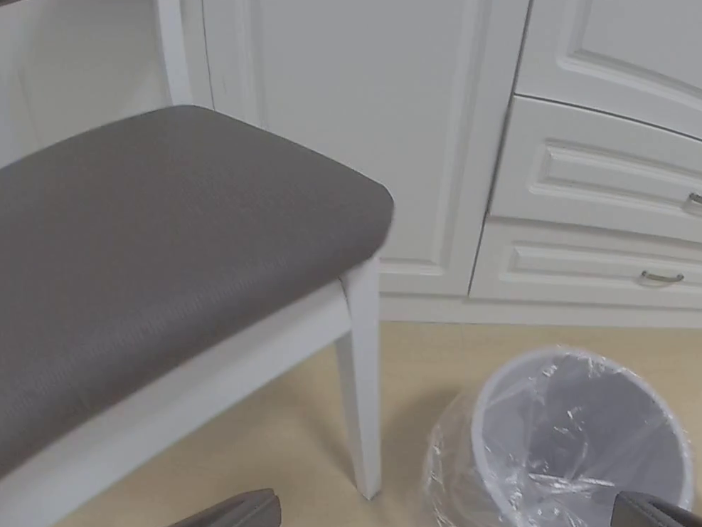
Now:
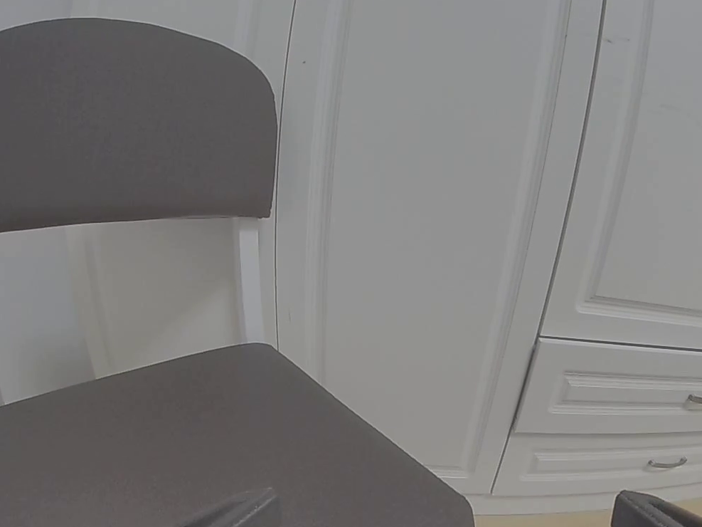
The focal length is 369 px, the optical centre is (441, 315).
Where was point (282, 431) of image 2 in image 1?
[178, 147]
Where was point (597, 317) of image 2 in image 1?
[583, 76]
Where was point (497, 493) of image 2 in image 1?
[474, 295]
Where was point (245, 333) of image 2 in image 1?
[170, 97]
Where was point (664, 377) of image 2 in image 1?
[662, 164]
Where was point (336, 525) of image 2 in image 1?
[201, 203]
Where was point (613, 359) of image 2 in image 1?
[603, 131]
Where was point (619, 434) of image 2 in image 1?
[609, 232]
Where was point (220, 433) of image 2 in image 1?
[111, 160]
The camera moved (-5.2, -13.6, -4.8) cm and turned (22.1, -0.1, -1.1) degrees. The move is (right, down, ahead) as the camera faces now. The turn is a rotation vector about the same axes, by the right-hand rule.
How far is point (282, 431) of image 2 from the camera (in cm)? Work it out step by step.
Match in image 1: (178, 147)
Lens distortion: too large to triangulate
Estimated depth ≈ 30.3 cm
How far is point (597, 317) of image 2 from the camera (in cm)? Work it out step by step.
Match in image 1: (583, 76)
Lens distortion: too large to triangulate
Estimated depth ≈ 56.1 cm
